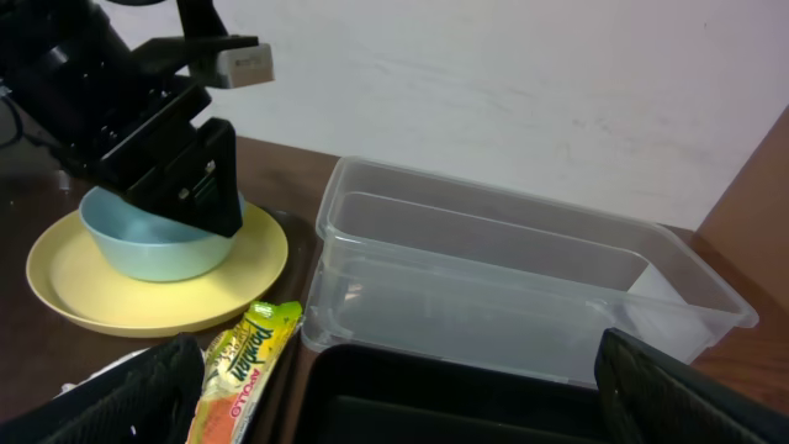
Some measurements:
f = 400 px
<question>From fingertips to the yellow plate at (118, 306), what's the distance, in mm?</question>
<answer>approximately 271 millimetres</answer>
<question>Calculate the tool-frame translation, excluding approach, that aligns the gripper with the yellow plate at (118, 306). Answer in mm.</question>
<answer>left by 195 millimetres and down by 102 millimetres</answer>
